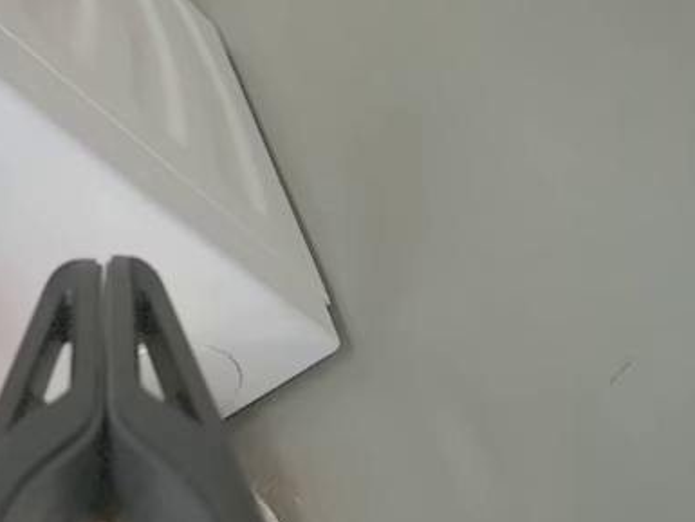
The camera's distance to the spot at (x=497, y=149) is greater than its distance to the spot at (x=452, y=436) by 3.7 inches.
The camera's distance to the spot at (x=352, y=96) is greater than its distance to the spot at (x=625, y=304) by 8.9 inches.
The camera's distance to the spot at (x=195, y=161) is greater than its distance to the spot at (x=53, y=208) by 5.1 inches.
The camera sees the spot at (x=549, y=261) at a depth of 24.5 inches.
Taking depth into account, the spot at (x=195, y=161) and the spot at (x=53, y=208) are 5.8 inches apart.
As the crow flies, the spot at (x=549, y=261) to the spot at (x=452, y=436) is 5.0 inches.
